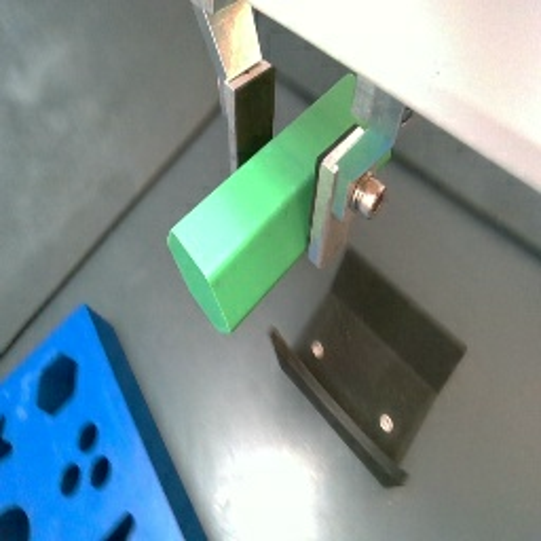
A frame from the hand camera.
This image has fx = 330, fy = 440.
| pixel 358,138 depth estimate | 113 millimetres. |
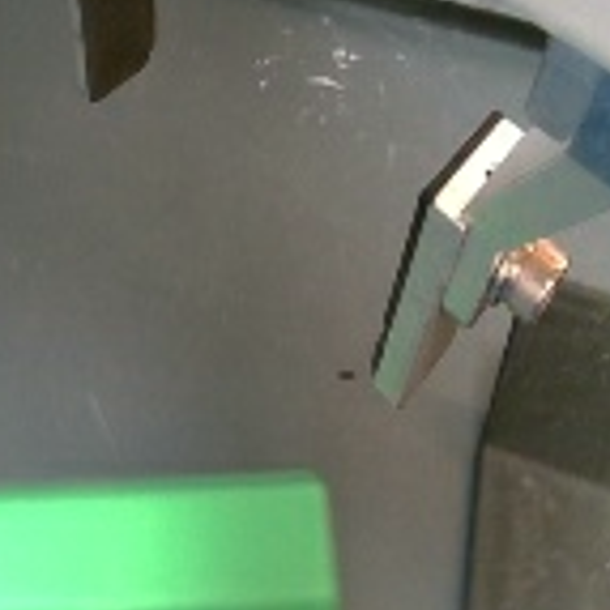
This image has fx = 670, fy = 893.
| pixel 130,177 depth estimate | 247 millimetres. |
